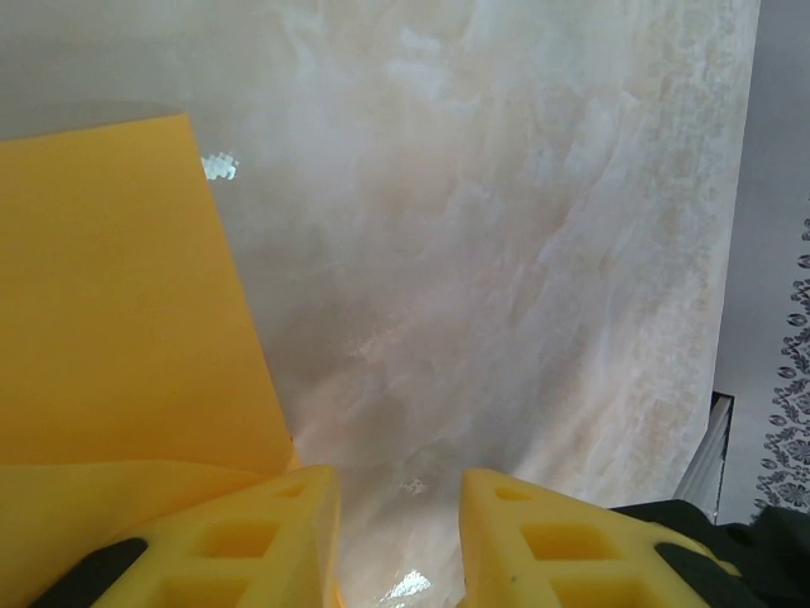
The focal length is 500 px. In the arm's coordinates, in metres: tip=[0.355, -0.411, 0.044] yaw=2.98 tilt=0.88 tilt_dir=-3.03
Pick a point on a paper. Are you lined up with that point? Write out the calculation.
Paper: pixel (114, 291)
Where the gripper would land if it went straight down: (313, 444)
Gap right in the image ≈ -0.037 m
Gap up in the image ≈ 0.041 m
Image right, in the arm's axes = (cos(yaw), sin(yaw)) = (cos(2.98), sin(2.98)) = (-0.987, 0.161)
Image up, in the arm's axes = (-sin(yaw), cos(yaw)) = (-0.161, -0.987)
Move = gap right × image right + gap up × image up = -0.037 × (-0.987, 0.161) + 0.041 × (-0.161, -0.987) = (0.030, -0.046) m
Goal = tip + move = (0.355, -0.411) + (0.030, -0.046) = (0.385, -0.457) m
Distance to move = √(0.030² + (-0.046)²) = 0.055 m
Lined up (within 0.02 m)? 0.055 ≥ 0.02, so no
